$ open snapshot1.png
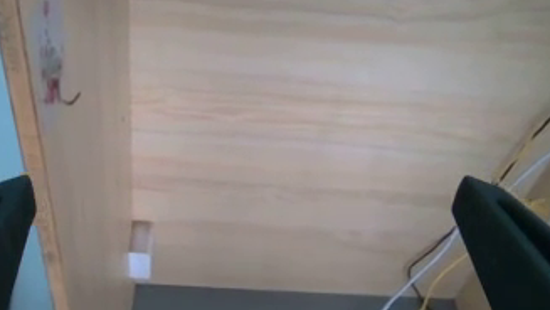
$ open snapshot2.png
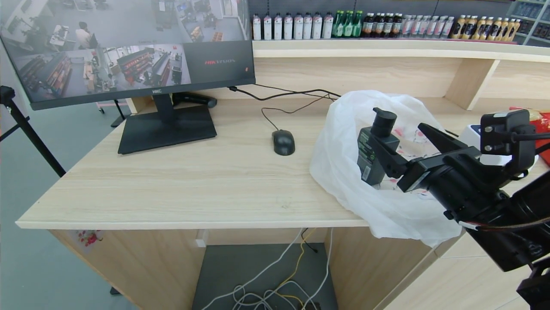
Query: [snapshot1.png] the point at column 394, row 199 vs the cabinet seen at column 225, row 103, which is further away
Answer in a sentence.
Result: Ranking the point at column 394, row 199 and the cabinet seen at column 225, row 103 by depth, the farther comes out as the point at column 394, row 199.
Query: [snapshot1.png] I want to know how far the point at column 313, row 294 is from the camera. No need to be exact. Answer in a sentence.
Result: The distance from the camera to the point at column 313, row 294 comes out to 1237 mm.
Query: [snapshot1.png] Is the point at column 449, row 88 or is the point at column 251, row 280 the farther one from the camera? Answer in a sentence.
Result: Comparing the point at column 449, row 88 with the point at column 251, row 280, the object at greater depth is the point at column 251, row 280.
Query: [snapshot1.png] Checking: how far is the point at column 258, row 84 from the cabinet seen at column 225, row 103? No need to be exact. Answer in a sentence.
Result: In the real scene, the point at column 258, row 84 and the cabinet seen at column 225, row 103 are separated by 58 mm, point to point.
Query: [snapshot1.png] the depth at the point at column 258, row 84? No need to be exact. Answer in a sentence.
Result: The estimated depth of the point at column 258, row 84 from the camera is 894 mm.
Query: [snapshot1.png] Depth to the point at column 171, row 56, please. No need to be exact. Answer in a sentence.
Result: Measured from the camera, the point at column 171, row 56 is 843 mm away.
